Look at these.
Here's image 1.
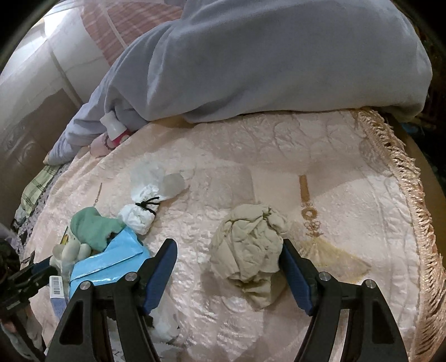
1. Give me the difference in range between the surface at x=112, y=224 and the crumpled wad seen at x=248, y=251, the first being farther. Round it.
9 centimeters
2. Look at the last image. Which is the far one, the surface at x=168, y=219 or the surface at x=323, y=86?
the surface at x=168, y=219
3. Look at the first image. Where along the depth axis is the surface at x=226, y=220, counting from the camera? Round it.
11 centimeters
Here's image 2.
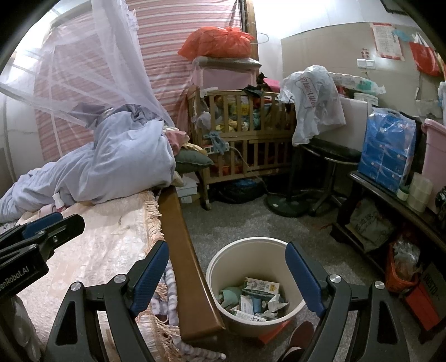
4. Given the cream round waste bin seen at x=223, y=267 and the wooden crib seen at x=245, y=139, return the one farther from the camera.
the wooden crib
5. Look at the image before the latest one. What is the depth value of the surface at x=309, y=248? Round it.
10 centimeters
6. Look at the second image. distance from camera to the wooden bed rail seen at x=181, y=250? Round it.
35 centimeters
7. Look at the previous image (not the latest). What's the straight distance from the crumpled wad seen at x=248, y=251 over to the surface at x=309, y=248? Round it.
5 centimeters
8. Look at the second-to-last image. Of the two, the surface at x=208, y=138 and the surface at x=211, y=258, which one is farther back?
the surface at x=208, y=138
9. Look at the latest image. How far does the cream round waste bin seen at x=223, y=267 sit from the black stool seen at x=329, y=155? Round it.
89 centimeters
